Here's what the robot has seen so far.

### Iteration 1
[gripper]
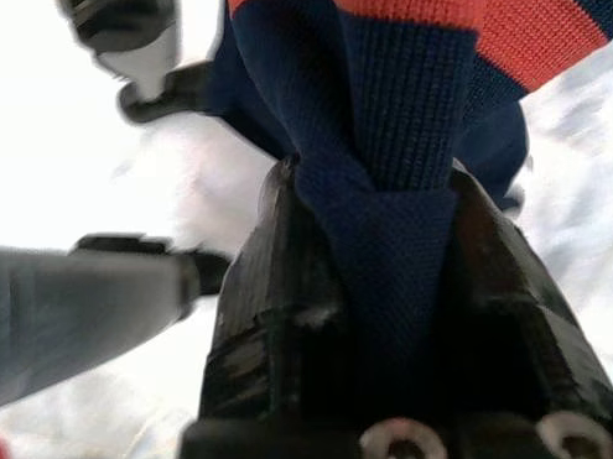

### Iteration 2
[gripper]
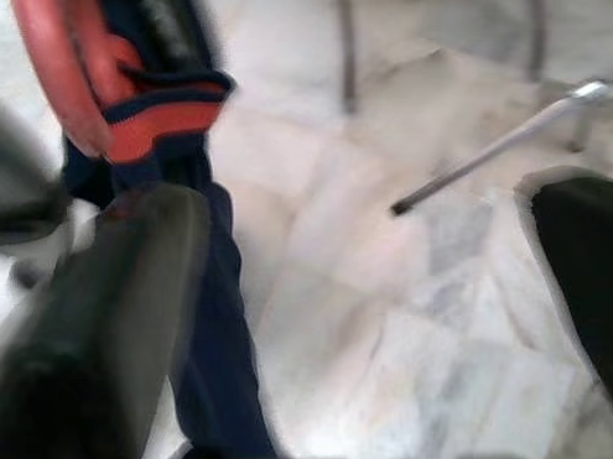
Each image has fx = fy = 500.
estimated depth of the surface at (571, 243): 87 mm
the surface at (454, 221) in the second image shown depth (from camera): 954 mm
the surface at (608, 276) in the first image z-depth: 760 mm
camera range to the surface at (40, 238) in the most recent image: 505 mm
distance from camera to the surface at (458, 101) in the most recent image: 1036 mm
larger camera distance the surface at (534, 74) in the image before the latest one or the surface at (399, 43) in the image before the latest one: the surface at (534, 74) in the image before the latest one
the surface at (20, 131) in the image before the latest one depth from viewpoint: 740 mm
